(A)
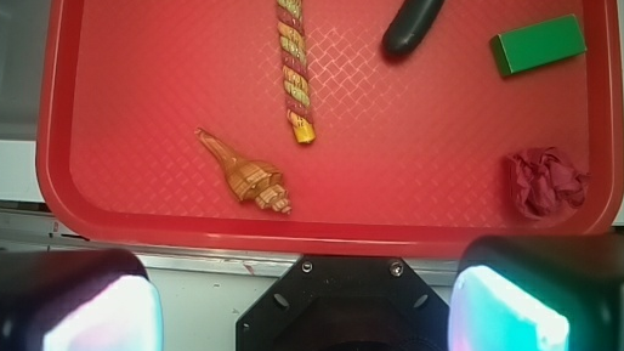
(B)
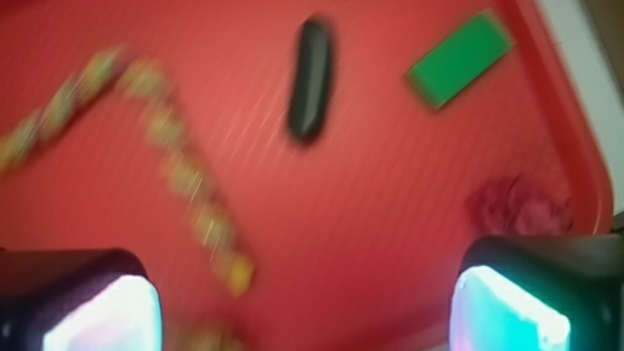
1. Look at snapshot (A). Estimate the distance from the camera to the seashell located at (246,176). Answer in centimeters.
28.1cm or so.
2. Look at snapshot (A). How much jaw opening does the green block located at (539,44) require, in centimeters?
roughly 3.0cm
